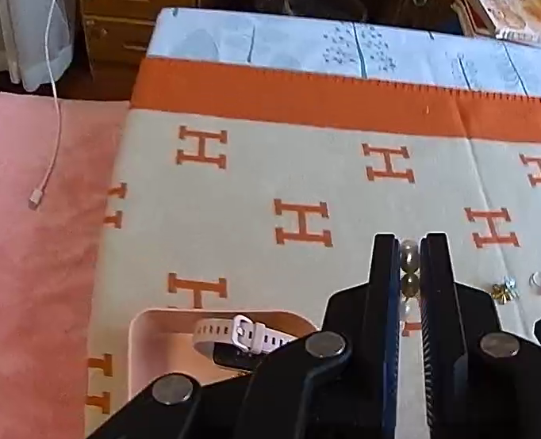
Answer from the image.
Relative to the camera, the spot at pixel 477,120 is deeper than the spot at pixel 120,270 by 0.114 m.
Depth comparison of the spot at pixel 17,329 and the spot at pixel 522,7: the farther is the spot at pixel 522,7.
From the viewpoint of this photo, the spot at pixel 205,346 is 0.336 m away.
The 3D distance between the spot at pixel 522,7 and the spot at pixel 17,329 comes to 1.017 m.
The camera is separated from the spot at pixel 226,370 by 0.341 m.
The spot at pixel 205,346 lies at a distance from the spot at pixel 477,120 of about 0.372 m.
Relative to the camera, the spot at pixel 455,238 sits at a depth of 0.412 m.
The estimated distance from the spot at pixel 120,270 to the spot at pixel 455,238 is 0.287 m.
